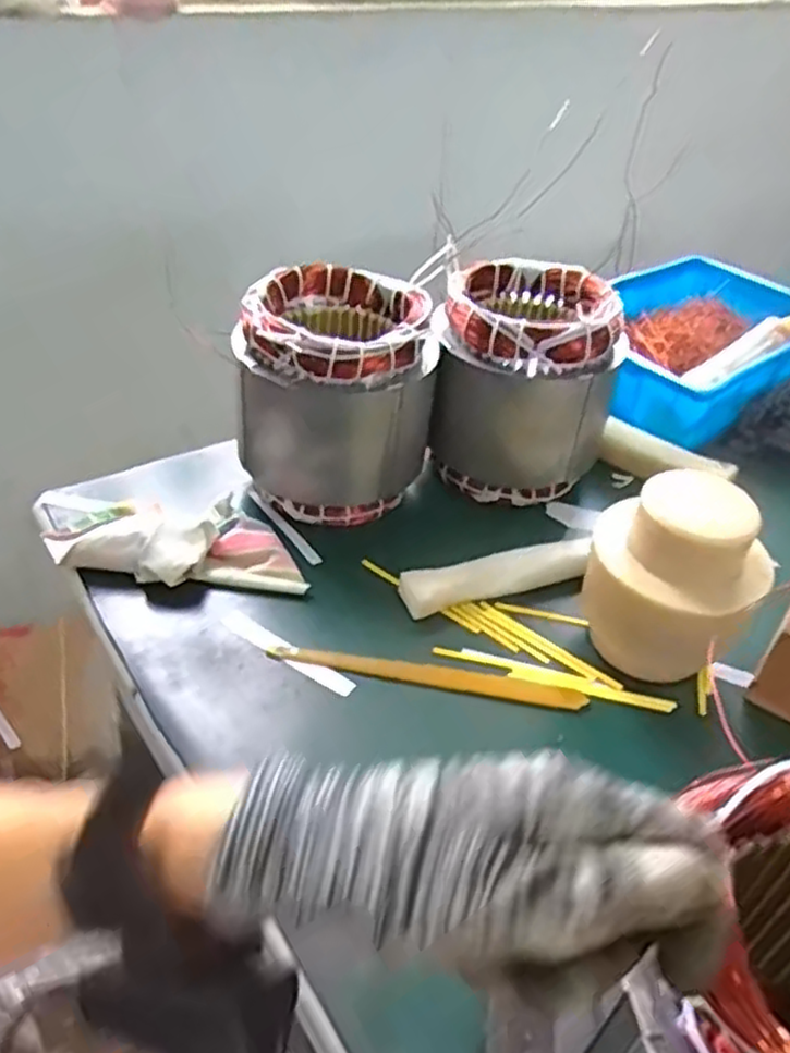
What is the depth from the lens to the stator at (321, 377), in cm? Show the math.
Edge pixels: (332, 263), (332, 526)
Real span across the view ≈ 21.2 cm
Apparent span = 526 - 263 = 263 px
Focal length ≈ 810 px
Depth = focal length × real span / apparent span = 810 × 21.2 / 263 = 65.3 cm
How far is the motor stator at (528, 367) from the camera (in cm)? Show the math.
Edge pixels: (528, 259), (528, 505)
Real span across the view ≈ 20.9 cm
Apparent span = 505 - 259 = 246 px
Depth = focal length × real span / apparent span = 810 × 20.9 / 246 = 68.8 cm
